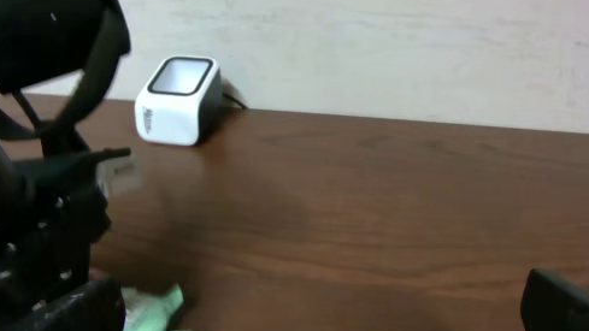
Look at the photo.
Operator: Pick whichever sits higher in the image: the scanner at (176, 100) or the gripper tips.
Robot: The scanner at (176, 100).
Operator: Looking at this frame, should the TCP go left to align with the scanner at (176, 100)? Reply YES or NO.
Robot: YES.
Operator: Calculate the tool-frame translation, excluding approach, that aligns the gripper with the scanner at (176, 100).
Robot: Left: 17.7 cm, down: 5.3 cm.
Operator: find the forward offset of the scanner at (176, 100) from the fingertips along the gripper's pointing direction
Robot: Approx. 40.2 cm.
